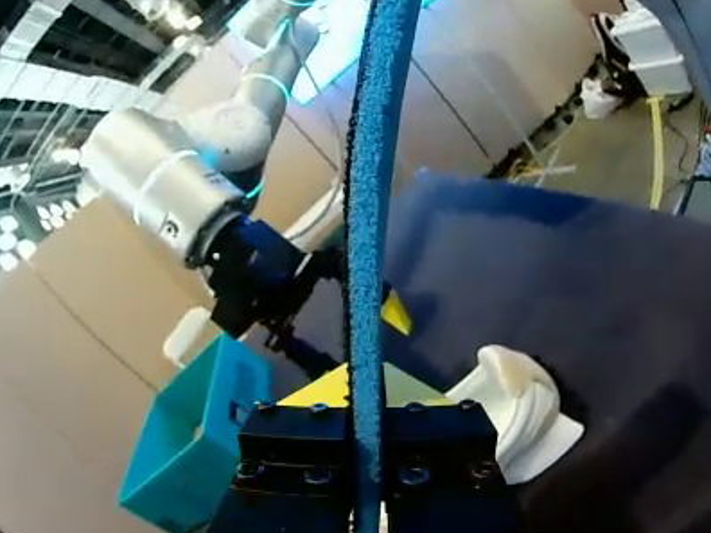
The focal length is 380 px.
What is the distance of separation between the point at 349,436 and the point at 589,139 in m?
2.399

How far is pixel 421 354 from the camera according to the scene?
535 mm

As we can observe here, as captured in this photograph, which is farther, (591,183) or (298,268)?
(591,183)

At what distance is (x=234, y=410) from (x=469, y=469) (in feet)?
2.019

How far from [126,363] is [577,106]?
3.580m

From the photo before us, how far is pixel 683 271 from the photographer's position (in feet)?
0.935

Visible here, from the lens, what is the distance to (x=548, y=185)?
1.887m

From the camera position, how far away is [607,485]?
0.220m

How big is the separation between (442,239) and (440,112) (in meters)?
1.729

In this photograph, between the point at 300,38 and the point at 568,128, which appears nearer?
the point at 300,38

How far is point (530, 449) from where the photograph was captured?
26.4 centimetres

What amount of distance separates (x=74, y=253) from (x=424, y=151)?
2469 mm

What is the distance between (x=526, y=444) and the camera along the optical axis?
0.837 ft

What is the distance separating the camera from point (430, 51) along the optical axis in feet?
6.543

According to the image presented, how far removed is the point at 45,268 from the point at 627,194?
3359mm

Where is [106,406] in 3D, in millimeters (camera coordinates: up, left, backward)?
(-887, 1484, -1819)

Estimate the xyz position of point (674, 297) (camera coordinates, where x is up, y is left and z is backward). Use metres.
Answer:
(-0.042, -0.315, -0.280)

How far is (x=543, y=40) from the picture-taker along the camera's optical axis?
2059 millimetres

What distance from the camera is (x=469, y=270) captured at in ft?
1.942

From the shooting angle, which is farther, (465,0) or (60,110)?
(60,110)

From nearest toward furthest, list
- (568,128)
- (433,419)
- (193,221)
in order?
(433,419), (193,221), (568,128)

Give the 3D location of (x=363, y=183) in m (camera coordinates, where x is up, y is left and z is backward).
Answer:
(0.014, -0.001, -0.064)

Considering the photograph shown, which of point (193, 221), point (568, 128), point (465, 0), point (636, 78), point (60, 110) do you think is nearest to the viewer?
point (193, 221)
